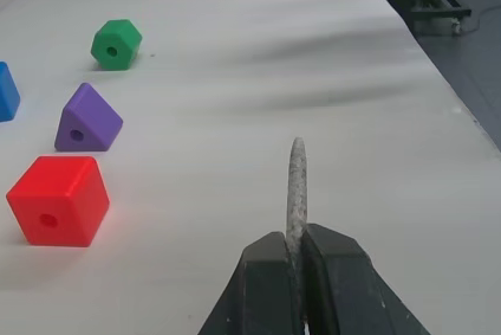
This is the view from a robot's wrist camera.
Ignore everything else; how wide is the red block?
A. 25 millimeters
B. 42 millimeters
B
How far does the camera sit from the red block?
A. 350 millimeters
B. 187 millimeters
B
